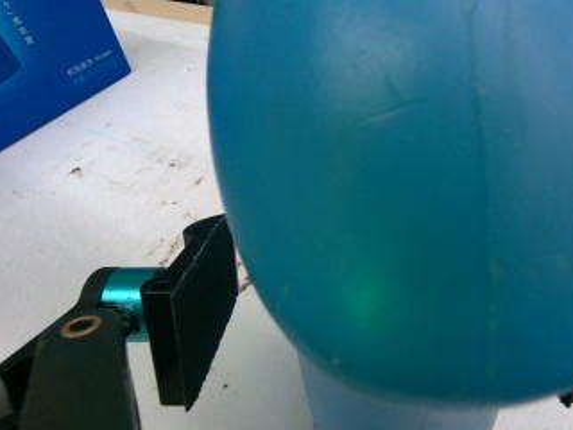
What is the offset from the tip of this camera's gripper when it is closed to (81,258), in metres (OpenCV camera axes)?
(-0.143, 0.020, 0.137)

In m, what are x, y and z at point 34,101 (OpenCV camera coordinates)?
(-0.214, -0.097, 0.351)

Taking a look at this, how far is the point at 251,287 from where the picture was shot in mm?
215

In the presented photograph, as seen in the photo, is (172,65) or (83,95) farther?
(172,65)

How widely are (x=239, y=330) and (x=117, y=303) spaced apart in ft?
0.411

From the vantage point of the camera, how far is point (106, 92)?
393 millimetres

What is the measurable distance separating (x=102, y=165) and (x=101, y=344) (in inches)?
10.89

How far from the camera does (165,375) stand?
0.267 ft

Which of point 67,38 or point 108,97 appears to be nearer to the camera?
point 67,38

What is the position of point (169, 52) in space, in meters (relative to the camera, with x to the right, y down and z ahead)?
(-0.127, -0.178, 0.437)

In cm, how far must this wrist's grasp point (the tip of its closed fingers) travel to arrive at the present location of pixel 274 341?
10.1

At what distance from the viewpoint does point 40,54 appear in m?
0.340

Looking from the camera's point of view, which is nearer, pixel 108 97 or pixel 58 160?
pixel 58 160

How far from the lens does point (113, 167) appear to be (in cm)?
30.7

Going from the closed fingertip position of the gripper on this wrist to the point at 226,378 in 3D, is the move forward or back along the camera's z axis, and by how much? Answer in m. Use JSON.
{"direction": "forward", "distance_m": 0.072}

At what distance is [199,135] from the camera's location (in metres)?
0.321

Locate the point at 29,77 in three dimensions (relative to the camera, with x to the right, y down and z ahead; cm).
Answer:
(-21.2, -11.4, 34.0)

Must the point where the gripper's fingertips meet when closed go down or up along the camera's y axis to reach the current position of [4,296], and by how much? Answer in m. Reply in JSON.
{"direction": "down", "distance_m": 0.040}

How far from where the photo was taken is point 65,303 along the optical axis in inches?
8.92

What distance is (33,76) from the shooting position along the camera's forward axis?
34.1 cm

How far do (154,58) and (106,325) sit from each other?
424 millimetres

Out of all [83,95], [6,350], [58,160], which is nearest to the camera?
[6,350]

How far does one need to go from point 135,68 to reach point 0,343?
0.301m

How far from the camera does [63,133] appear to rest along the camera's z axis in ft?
1.154

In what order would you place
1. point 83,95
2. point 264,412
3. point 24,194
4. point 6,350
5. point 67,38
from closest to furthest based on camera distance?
point 264,412
point 6,350
point 24,194
point 67,38
point 83,95

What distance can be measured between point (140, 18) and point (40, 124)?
0.240 meters

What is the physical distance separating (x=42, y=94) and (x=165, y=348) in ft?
1.163
